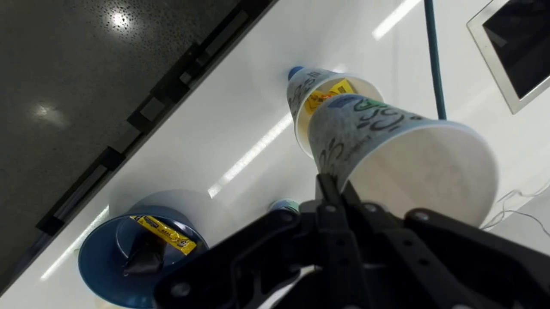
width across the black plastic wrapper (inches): 2.0
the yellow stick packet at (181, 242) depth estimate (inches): 19.5
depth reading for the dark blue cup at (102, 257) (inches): 18.1
